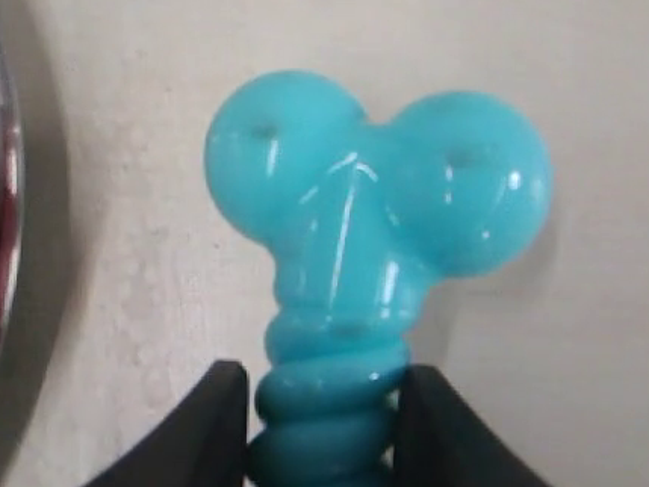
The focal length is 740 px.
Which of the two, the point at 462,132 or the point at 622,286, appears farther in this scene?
the point at 622,286

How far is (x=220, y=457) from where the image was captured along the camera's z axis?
0.091 m

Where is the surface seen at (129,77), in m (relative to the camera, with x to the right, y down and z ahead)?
(-0.044, -0.037, 0.167)

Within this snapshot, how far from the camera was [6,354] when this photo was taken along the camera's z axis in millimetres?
160

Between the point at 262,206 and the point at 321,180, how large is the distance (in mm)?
10

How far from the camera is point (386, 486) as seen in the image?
0.115m

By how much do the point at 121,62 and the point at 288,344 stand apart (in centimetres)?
8.7

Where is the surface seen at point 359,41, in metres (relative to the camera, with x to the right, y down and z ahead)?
(0.008, -0.045, 0.165)

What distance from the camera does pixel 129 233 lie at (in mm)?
162

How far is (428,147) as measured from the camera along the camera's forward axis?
11.6cm

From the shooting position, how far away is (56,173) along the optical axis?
0.165m

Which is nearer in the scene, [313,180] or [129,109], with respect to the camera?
[313,180]

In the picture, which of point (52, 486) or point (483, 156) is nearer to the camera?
point (483, 156)

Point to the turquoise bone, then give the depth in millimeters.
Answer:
(354, 200), 117 millimeters

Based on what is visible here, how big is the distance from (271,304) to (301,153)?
0.049 m

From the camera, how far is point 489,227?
11.4 centimetres

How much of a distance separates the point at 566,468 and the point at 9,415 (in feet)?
0.376

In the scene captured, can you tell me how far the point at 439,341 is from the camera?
15.4cm
